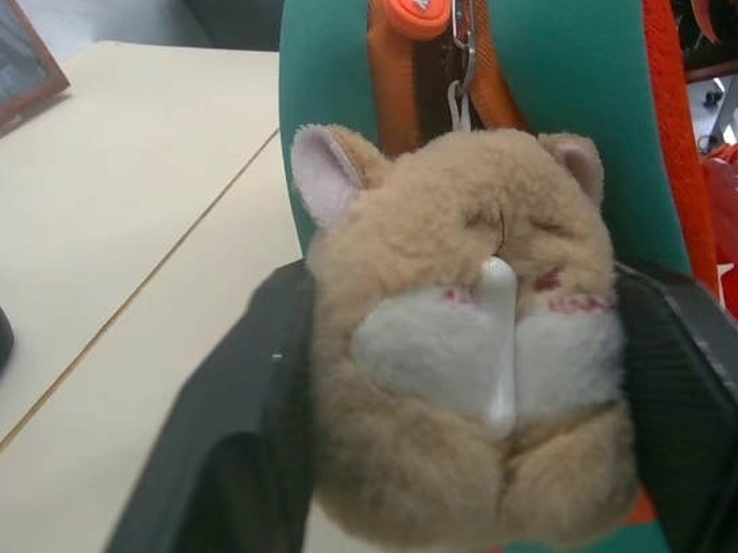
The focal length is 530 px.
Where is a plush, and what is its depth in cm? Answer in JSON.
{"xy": [475, 430], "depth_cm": 7.3}
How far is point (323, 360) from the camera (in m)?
0.071
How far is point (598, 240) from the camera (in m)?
0.081
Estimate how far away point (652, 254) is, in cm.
9.1
